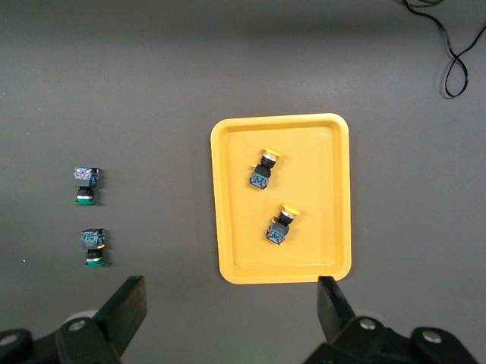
[INFO] the yellow tray at [309, 180] width across: 27cm
